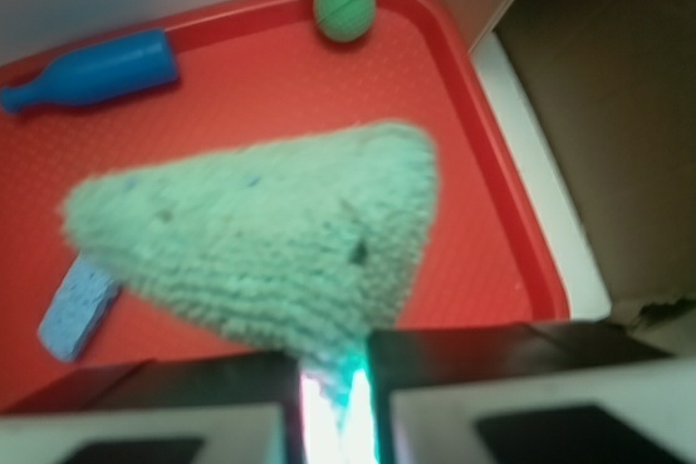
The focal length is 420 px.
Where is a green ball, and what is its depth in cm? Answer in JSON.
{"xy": [343, 6], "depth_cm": 27.9}
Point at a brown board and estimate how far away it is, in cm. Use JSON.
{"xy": [638, 107], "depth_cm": 23.8}
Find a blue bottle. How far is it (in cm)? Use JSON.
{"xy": [89, 71], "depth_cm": 25.3}
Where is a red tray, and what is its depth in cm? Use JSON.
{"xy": [513, 220], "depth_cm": 29.3}
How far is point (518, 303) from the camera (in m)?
0.291
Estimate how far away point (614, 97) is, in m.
0.252
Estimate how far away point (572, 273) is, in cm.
31.1
